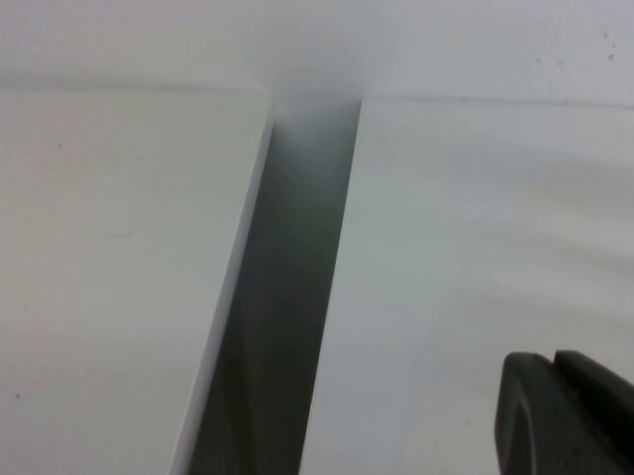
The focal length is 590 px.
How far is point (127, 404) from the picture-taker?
0.958 ft

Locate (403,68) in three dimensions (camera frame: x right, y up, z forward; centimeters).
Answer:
(7.8, 15.6, 54.3)

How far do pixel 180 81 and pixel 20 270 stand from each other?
0.917 ft

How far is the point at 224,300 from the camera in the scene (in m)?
0.36

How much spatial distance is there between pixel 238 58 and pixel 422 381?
379 mm

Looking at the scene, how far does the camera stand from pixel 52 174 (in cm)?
45.5

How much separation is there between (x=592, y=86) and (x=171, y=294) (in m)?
0.41

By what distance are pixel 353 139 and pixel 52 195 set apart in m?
0.28

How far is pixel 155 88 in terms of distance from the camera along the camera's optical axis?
582 mm

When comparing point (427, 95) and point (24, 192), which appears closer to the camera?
point (24, 192)

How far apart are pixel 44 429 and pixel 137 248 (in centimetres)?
13.4

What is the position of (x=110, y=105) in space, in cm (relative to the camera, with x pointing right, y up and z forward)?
(-19.0, 12.3, 54.6)

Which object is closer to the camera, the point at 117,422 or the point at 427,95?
the point at 117,422

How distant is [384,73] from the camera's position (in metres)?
0.55

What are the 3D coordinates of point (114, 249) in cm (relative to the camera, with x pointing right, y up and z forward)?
(-13.1, -0.6, 38.4)

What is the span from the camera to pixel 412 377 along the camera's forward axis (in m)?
0.31

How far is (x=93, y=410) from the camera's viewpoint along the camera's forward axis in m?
0.29

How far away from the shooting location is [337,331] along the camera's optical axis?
0.33 meters

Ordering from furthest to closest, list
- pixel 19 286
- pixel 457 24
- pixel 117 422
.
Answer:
pixel 457 24 > pixel 19 286 > pixel 117 422

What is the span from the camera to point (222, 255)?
37.9 cm

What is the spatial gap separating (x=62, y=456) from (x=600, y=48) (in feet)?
1.64

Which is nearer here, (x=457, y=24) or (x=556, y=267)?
(x=556, y=267)

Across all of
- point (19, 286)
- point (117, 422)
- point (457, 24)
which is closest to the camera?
point (117, 422)
